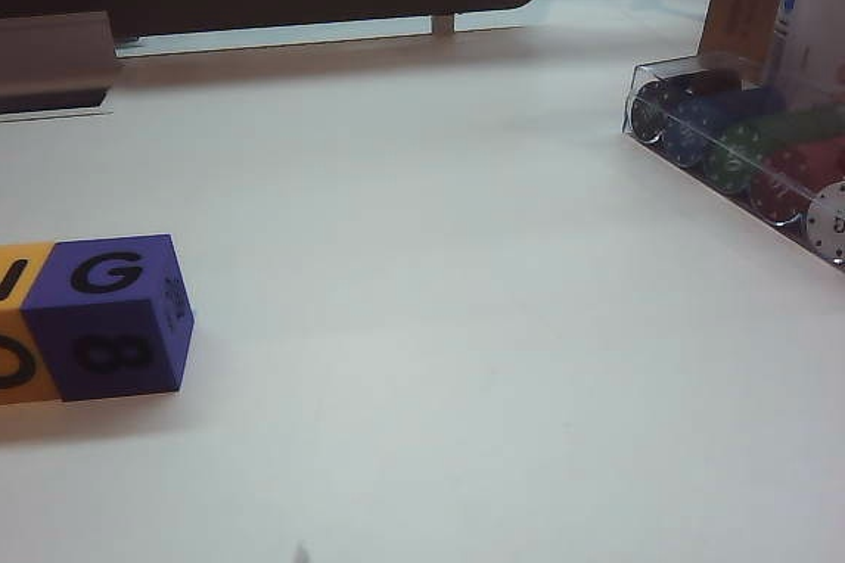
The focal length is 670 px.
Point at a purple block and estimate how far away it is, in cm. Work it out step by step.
Position in the image: (105, 308)
Endpoints: (28, 325), (189, 309)
Size in the image = sqrt((189 - 28)^2 + (325 - 309)^2) = 162 px
Real size ≈ 7.0 cm
Depth = focal length * real size / size in the image = 670 * 7.0 / 162 = 29.0 cm
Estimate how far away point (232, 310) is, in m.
0.34
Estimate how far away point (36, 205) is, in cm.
43.9
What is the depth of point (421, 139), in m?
0.50
